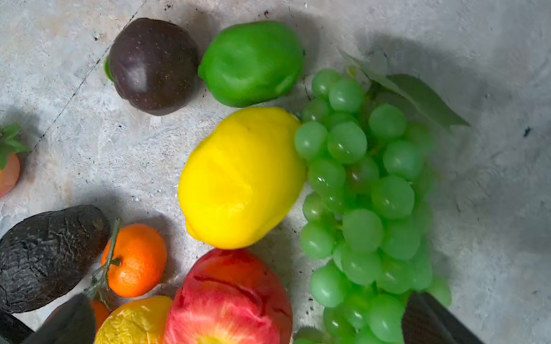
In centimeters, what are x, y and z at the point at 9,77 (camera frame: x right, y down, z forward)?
(-23.9, -7.9, 29.8)

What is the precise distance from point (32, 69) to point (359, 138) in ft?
0.944

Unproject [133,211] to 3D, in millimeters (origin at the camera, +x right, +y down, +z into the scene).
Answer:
(-106, 26, 269)

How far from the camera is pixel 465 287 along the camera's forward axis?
22.1 centimetres

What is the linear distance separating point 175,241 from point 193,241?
1.3cm

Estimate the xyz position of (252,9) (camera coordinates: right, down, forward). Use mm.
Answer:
(-17, -111, 248)

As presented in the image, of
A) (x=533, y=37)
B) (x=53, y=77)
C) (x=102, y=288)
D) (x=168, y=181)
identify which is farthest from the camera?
(x=53, y=77)

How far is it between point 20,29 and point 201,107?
0.197 meters

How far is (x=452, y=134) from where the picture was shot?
0.218 m

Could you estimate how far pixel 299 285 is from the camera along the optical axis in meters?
0.241

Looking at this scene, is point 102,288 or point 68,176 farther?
point 68,176

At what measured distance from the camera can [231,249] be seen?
0.221m

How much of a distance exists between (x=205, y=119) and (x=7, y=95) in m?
0.195

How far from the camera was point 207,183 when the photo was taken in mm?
194

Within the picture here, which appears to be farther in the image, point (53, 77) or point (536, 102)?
point (53, 77)

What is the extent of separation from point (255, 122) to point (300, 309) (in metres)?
0.115

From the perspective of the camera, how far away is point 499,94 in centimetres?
21.5

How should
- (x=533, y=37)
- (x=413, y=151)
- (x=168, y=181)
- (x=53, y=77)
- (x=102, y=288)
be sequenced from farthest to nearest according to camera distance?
(x=53, y=77), (x=168, y=181), (x=102, y=288), (x=533, y=37), (x=413, y=151)

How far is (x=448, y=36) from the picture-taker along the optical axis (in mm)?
220

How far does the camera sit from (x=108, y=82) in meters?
0.275

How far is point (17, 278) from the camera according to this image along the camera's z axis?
22.4cm

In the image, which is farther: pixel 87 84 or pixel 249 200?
pixel 87 84

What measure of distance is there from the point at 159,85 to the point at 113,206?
108 mm
